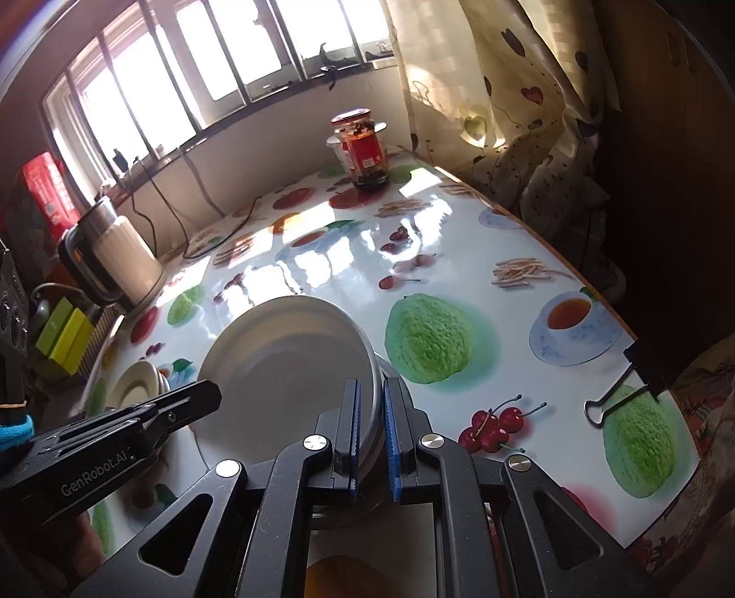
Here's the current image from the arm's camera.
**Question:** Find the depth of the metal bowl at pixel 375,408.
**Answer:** 110 millimeters

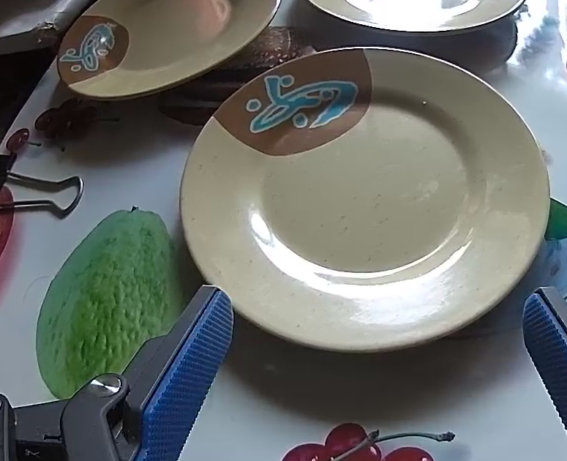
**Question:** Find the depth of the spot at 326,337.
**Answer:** 141 millimeters

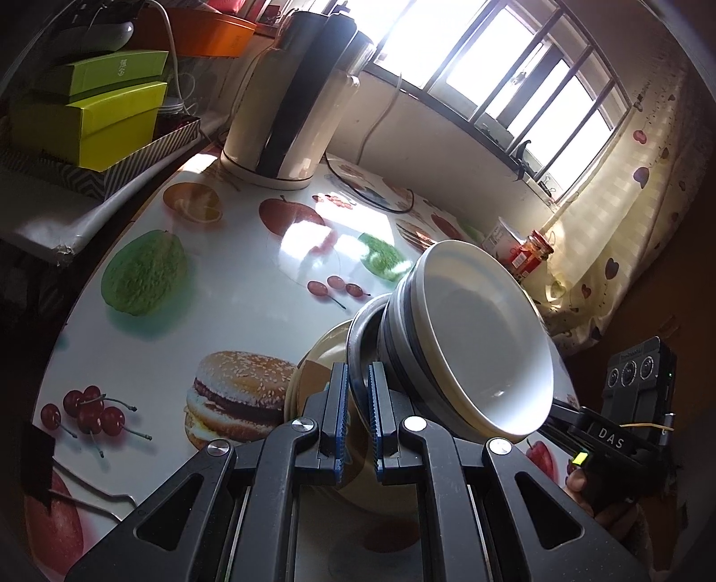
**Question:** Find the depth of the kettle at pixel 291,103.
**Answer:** 239 millimeters

